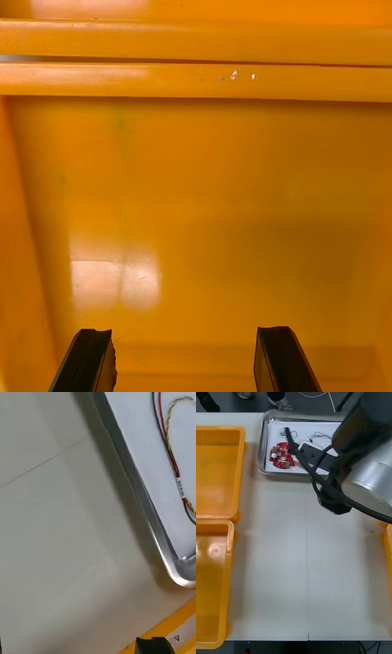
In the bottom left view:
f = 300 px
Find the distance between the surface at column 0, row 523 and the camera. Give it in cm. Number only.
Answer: 26
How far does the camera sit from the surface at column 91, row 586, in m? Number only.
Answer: 0.31
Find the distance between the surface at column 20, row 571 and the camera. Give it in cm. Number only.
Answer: 28
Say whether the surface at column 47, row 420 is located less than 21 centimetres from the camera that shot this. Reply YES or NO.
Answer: NO
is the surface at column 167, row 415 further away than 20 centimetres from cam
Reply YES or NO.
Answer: YES
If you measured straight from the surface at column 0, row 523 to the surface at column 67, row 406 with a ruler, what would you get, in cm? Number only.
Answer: 12
